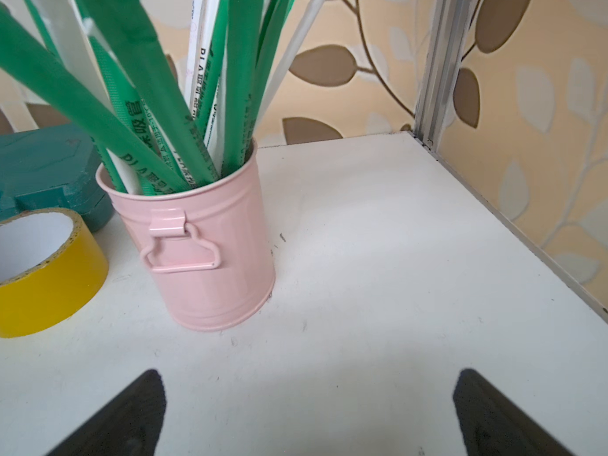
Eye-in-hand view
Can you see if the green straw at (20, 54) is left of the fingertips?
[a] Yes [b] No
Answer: [a] Yes
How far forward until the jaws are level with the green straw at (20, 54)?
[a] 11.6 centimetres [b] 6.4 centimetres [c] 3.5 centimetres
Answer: [c] 3.5 centimetres
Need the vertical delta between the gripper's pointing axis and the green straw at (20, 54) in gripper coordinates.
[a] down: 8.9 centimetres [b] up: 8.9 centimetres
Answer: [b] up: 8.9 centimetres
